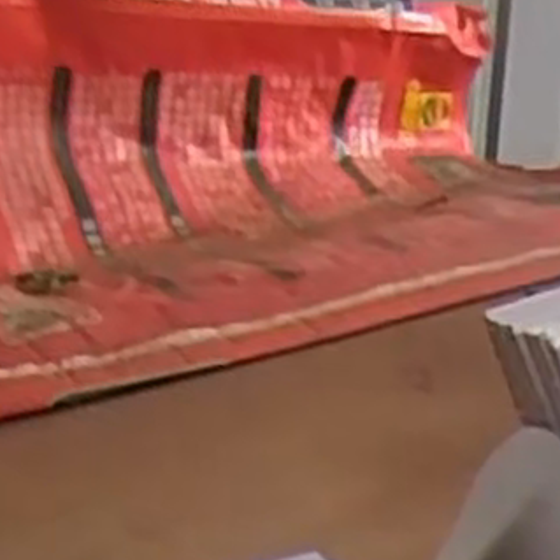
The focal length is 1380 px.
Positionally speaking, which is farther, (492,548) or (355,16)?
(355,16)

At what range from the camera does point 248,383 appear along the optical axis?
76.6cm

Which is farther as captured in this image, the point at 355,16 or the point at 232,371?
the point at 355,16

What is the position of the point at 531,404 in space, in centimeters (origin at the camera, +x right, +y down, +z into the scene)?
(9.1, 4.5, 50.2)

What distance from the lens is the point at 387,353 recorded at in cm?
81.2

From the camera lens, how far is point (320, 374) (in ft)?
2.56

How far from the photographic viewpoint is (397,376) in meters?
0.79

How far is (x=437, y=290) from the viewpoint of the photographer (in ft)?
2.94

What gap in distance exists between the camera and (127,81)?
103.8cm

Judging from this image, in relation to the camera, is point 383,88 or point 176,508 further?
point 383,88

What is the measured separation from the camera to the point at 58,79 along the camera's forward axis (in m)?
1.01

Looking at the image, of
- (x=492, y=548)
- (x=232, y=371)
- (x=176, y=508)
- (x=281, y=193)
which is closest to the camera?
(x=492, y=548)

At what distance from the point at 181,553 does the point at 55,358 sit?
0.647 feet

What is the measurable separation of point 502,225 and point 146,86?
0.944 ft

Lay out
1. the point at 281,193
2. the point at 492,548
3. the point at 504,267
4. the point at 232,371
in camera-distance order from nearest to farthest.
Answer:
the point at 492,548
the point at 232,371
the point at 504,267
the point at 281,193

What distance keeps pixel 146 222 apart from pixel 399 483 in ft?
1.35

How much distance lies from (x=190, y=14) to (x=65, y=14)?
101 mm

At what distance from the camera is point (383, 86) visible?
1188 millimetres

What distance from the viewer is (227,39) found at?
1075mm

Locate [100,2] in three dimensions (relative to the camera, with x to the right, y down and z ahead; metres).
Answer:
(-0.130, -0.201, 1.009)

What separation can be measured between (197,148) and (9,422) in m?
0.41

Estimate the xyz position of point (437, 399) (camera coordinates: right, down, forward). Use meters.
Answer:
(0.087, 0.066, 0.764)

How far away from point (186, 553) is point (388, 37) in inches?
25.54
